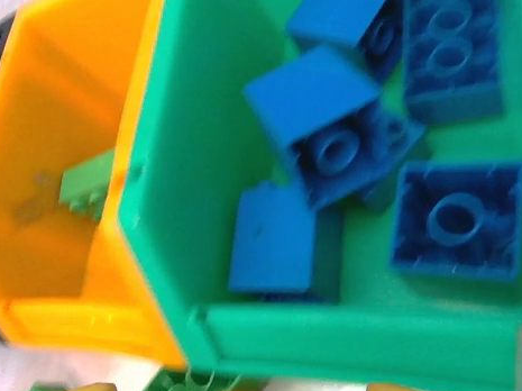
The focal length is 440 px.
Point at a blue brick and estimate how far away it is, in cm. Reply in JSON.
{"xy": [459, 211], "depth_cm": 12.2}
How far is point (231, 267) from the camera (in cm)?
16.5
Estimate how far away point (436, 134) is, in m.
0.17
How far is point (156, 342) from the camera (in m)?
0.17
